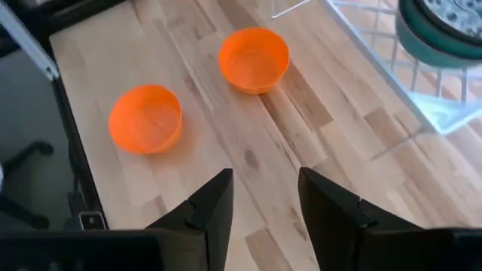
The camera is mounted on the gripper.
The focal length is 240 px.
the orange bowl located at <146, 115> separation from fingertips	38.5 cm
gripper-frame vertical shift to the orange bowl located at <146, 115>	down 6.4 cm
